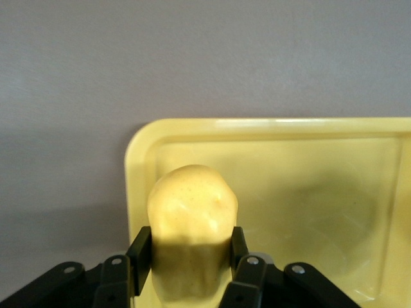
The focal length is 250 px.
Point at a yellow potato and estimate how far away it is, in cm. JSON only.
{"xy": [191, 228], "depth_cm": 13.2}
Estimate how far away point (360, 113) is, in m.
0.260
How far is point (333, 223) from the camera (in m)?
0.270
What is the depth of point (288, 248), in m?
0.264
